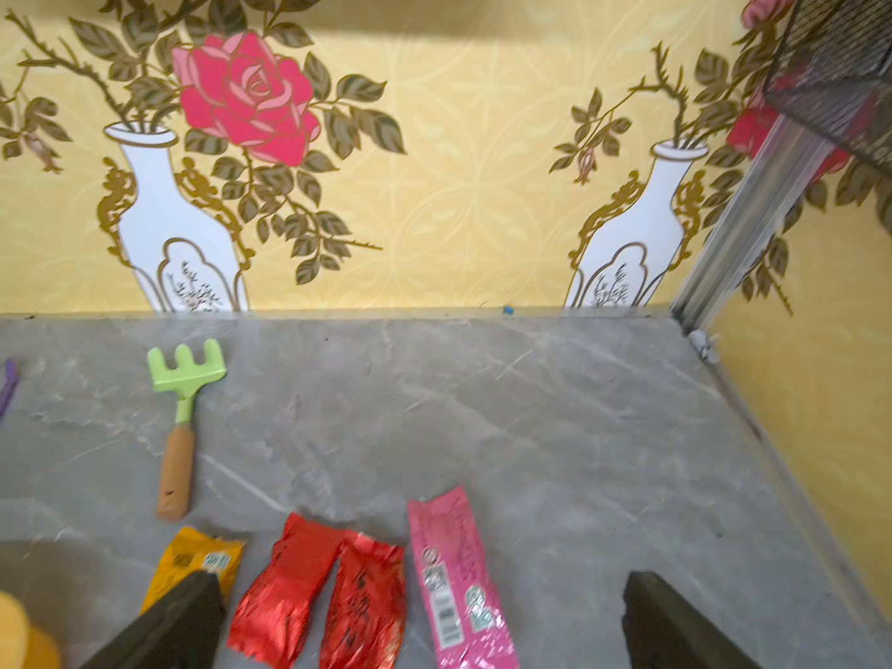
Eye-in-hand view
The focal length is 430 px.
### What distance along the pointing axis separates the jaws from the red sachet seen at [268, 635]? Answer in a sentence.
Along the tool axis, the red sachet seen at [268, 635] sits beyond the tool tip by 5.1 in.

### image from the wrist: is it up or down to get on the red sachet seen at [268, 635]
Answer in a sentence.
Going by the hand-eye camera, the hand must shift toward the red sachet seen at [268, 635] down.

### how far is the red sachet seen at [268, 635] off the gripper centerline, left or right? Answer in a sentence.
With respect to the gripper tips, the lateral displacement of the red sachet seen at [268, 635] is 4.3 in left.

